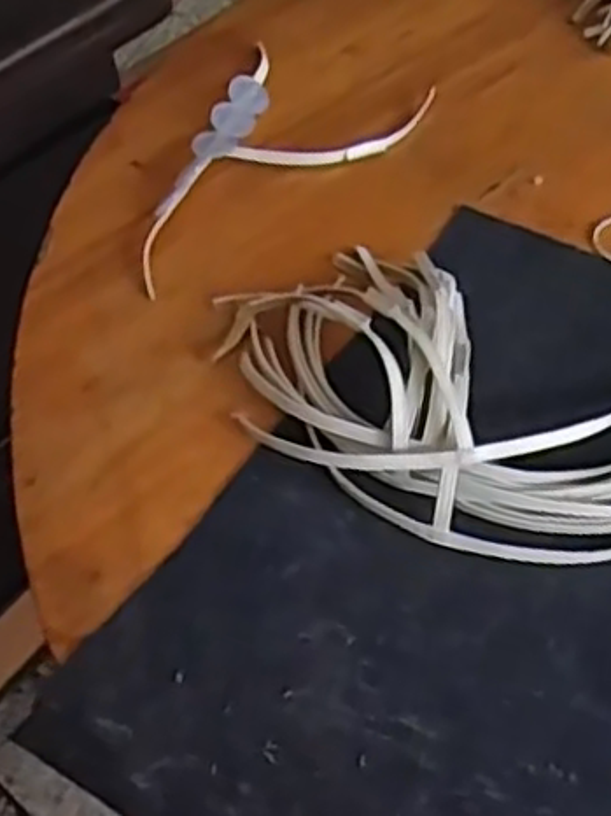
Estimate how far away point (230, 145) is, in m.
0.579
